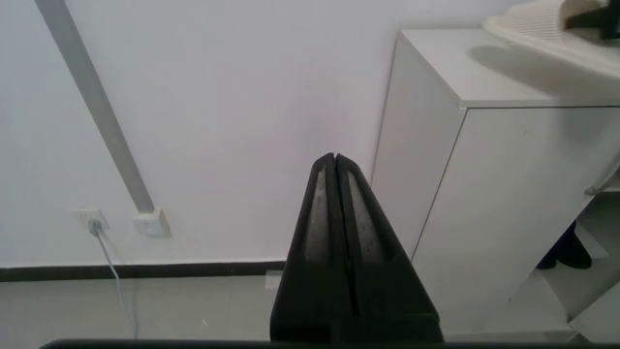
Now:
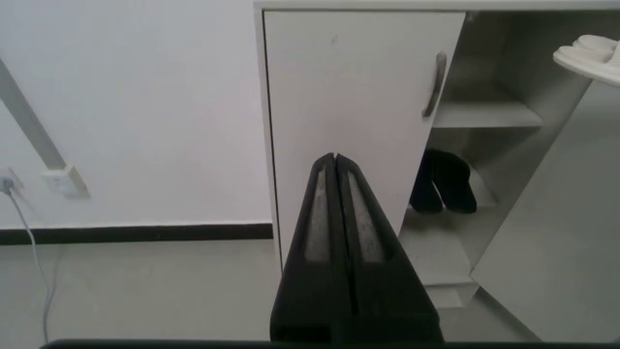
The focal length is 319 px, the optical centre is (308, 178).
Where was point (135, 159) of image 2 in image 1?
[225, 202]
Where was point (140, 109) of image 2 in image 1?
[240, 157]
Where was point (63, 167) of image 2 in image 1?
[152, 210]
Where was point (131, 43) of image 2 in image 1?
[243, 97]
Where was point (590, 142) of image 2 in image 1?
out of view
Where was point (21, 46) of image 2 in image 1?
[134, 103]
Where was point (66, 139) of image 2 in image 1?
[160, 185]
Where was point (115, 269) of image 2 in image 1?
[195, 304]
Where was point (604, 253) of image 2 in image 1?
out of view
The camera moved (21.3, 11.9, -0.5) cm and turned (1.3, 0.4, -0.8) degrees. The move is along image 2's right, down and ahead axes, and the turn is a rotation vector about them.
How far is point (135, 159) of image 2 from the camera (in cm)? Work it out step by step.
Same point in image 1: (225, 202)
Lens distortion: small
With the camera's turn undone = (225, 202) rotated by (-1.3, -0.4, 0.8) degrees = (222, 208)
Shift in x = 222 - 135 = 87 px
Pixels from centre = 222 - 308 = -86 px
Depth = (focal length * move right - pixels from centre * move ahead) / shift = (319 * 21.3 - (-86) * (-0.5)) / 87 = (6794.7 - 43) / 87 = 6751.7 / 87 = 77.6 cm
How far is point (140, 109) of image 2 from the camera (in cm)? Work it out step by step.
Same point in image 1: (240, 157)
Lens distortion: small
With the camera's turn undone = (240, 157) rotated by (-1.3, -0.4, 0.8) degrees = (238, 163)
Shift in x = 238 - 140 = 98 px
Pixels from centre = 238 - 308 = -70 px
Depth = (focal length * move right - pixels from centre * move ahead) / shift = (319 * 21.3 - (-70) * (-0.5)) / 98 = (6794.7 - 35) / 98 = 6759.7 / 98 = 69.0 cm
